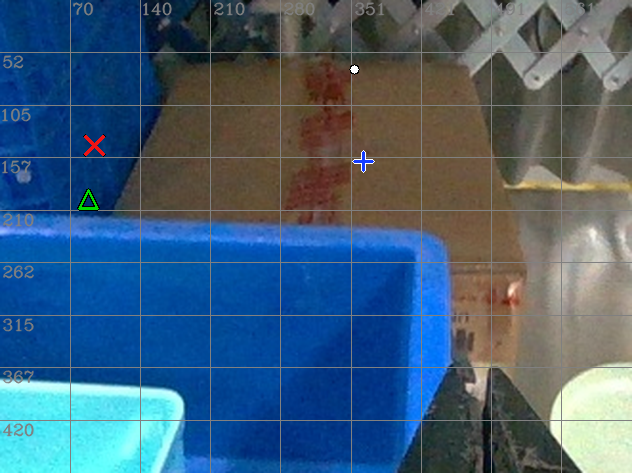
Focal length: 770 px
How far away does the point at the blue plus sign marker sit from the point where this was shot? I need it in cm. Around 80.9 centimetres.
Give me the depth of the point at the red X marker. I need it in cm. Its depth is about 71.4 centimetres.
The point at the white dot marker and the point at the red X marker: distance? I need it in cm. Around 38.0 centimetres.
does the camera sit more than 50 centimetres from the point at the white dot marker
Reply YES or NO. YES
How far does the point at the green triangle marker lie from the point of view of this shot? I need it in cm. Its depth is about 70.6 centimetres.
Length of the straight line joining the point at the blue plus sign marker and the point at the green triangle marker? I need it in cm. Looks like 27.5 centimetres.
